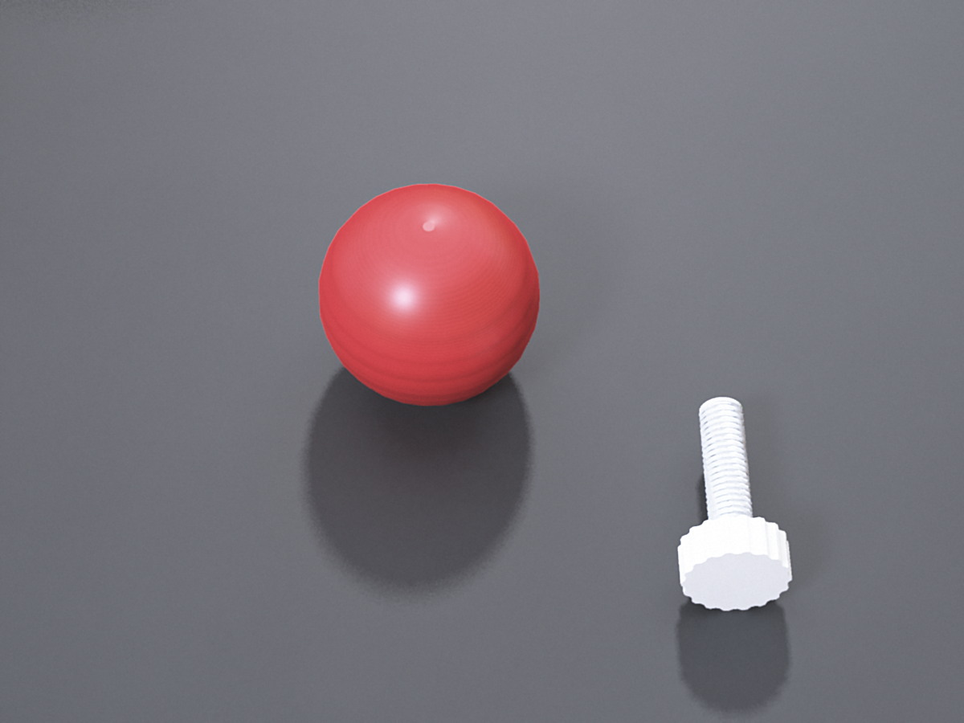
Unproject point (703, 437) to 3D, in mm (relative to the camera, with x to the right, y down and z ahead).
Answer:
(39, 14, 655)

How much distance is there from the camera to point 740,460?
64.8 cm

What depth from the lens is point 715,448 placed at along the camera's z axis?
650 millimetres

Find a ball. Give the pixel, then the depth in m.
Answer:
(429, 294), 0.640 m

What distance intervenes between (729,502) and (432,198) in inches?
2.95

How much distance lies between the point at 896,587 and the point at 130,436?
14.0 cm

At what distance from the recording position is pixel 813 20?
0.725 m

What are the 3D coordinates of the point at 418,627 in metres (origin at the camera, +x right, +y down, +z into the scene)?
(-0.011, 0.047, 0.642)

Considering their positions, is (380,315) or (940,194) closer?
(380,315)

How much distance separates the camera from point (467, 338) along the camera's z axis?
643mm

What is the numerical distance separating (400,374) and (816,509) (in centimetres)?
7.9

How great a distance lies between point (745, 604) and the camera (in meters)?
0.643

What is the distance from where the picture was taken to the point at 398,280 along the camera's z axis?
0.641m

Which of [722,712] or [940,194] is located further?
[940,194]

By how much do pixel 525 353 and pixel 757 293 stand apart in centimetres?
4.5

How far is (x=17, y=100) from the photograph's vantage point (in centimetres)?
71.1

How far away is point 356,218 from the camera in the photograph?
653 millimetres

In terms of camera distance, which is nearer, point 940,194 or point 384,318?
point 384,318
